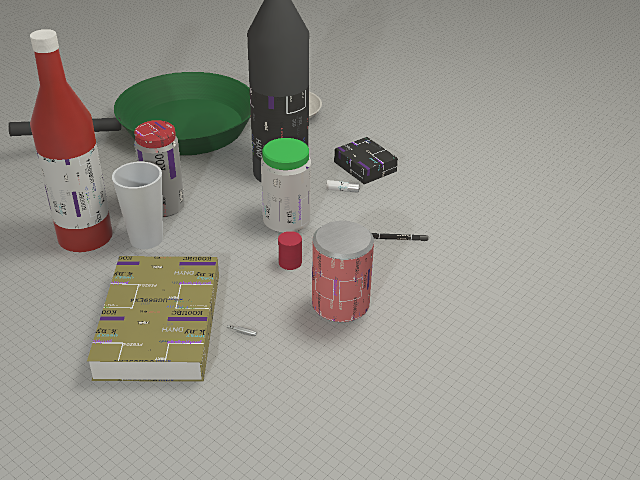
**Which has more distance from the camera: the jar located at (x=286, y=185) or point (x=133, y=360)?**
The jar located at (x=286, y=185).

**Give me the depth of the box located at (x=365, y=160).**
1244 mm.

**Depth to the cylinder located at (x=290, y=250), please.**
1052 mm.

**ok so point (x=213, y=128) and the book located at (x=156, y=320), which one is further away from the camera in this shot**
Point (x=213, y=128).

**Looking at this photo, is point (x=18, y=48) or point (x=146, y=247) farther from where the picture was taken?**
Point (x=18, y=48).

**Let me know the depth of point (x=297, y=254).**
1061 mm.

